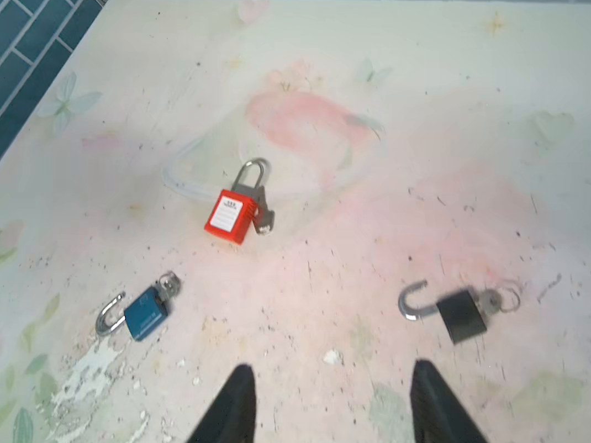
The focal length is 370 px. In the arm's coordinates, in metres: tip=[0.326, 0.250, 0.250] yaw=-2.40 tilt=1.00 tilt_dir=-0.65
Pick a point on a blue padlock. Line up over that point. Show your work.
Blue padlock: pixel (143, 316)
Spot straight below the gripper: (407, 386)
Gap right in the image ≈ -0.250 m
Gap up in the image ≈ 0.060 m
Image right, in the arm's axes = (cos(yaw), sin(yaw)) = (cos(-2.40), sin(-2.40)) = (-0.737, -0.675)
Image up, in the arm's axes = (-sin(yaw), cos(yaw)) = (0.675, -0.737)
Move = gap right * image right + gap up * image up = -0.250 * (-0.737, -0.675) + 0.060 * (0.675, -0.737) = (0.225, 0.125) m
Goal = tip + move = (0.326, 0.250) + (0.225, 0.125) = (0.551, 0.375) m
Distance to move = sqrt(0.225^2 + 0.125^2) = 0.257 m
Lined up before moving (within 0.02 m)? 0.257 >= 0.02, so no
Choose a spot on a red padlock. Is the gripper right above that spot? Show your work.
Red padlock: pixel (242, 201)
Spot straight below the gripper: (407, 386)
Gap right in the image ≈ -0.149 m
Gap up in the image ≈ 0.160 m
Image right, in the arm's axes = (cos(yaw), sin(yaw)) = (cos(-2.40), sin(-2.40)) = (-0.737, -0.675)
Image up, in the arm's axes = (-sin(yaw), cos(yaw)) = (0.675, -0.737)
Move = gap right * image right + gap up * image up = -0.149 * (-0.737, -0.675) + 0.160 * (0.675, -0.737) = (0.218, -0.017) m
Goal = tip + move = (0.326, 0.250) + (0.218, -0.017) = (0.544, 0.233) m
Distance to move = sqrt(0.218^2 + (-0.017)^2) = 0.219 m
Lined up (within 0.02 m)? 0.219 >= 0.02, so no
